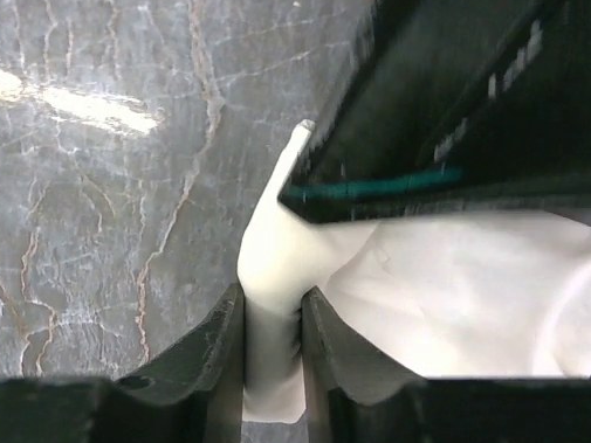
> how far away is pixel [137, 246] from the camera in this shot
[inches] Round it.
It's about 6 inches away.
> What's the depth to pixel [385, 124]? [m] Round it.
Roughly 0.09 meters.
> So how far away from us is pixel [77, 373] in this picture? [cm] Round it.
About 15 centimeters.
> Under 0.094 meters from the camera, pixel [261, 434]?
Nope.
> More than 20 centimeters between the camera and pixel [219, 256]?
Nope.
